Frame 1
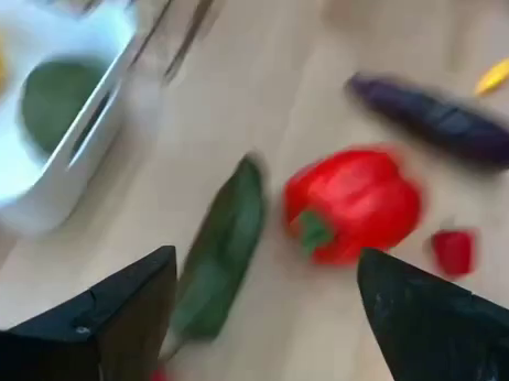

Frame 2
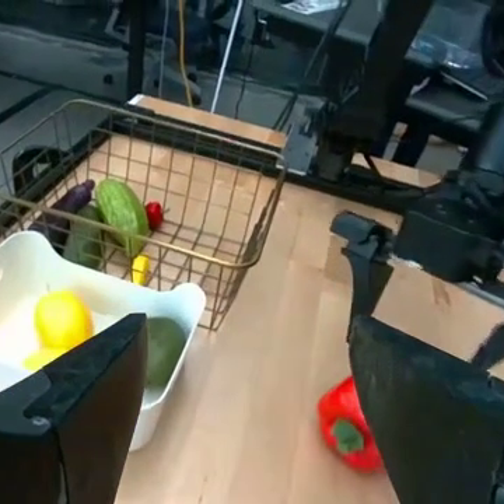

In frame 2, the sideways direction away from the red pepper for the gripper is left.
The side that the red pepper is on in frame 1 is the right.
